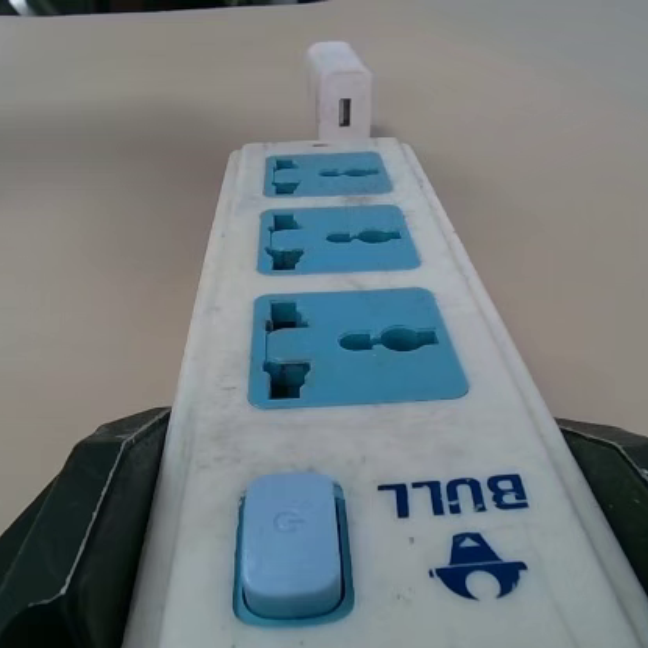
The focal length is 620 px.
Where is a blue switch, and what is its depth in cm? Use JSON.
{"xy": [289, 523], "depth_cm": 7.0}
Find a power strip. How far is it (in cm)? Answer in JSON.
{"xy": [366, 456], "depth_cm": 8.1}
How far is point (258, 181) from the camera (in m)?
0.160
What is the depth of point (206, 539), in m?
0.072
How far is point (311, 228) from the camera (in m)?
0.137
